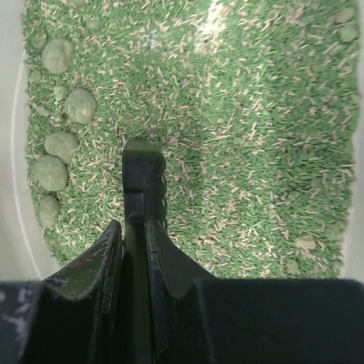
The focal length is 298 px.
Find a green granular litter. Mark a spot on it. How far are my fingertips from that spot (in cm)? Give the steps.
Where the fingertips would meet: pixel (137, 225), depth ≈ 14.9 cm
Green granular litter: pixel (266, 114), depth ≈ 23.1 cm
Forward = object depth - fingertip depth = 23.1 - 14.9 = 8.2 cm
Right of the fingertips ≈ 9.9 cm
Down from the fingertips ≈ -7.5 cm
Distance = √(forward² + right² + down²) = √(8.2² + 9.9² + (-7.5)²) = 14.9 cm
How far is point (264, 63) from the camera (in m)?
0.229
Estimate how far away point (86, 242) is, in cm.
29.2
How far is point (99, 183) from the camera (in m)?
0.286
